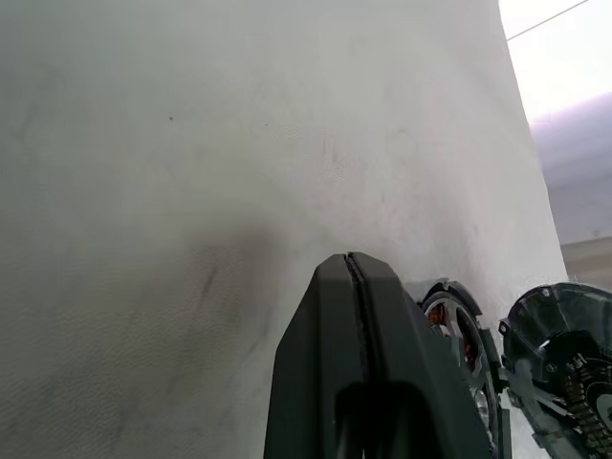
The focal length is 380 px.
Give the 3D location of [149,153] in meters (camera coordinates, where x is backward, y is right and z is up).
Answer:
(-0.092, -0.039, 0.020)

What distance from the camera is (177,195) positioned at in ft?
0.309

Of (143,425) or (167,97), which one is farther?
(167,97)

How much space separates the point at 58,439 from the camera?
0.067 meters

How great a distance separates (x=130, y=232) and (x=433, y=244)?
158 mm

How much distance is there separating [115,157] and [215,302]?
4.2 cm

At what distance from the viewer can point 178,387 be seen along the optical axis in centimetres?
8.3

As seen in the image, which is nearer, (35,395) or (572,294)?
(35,395)

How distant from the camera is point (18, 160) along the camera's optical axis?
72 mm

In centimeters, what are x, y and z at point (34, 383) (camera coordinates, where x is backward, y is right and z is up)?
(-6.6, -4.9, -2.7)

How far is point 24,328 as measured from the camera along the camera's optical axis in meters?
0.067

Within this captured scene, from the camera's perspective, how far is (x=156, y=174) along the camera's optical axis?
0.092 meters

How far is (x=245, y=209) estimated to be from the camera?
109mm

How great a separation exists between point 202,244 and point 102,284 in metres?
0.025

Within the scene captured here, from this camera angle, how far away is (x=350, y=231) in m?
0.145

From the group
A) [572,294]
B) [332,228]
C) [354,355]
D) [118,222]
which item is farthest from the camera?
[572,294]

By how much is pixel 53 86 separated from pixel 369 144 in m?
0.125

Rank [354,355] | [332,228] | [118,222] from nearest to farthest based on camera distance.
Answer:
[354,355], [118,222], [332,228]

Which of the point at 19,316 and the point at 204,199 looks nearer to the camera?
the point at 19,316

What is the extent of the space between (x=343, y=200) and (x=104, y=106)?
0.288ft

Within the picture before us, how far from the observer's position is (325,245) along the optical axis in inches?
5.18

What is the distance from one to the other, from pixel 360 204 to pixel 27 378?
4.74 inches

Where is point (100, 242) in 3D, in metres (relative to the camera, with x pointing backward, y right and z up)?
(-0.079, -0.044, -0.002)
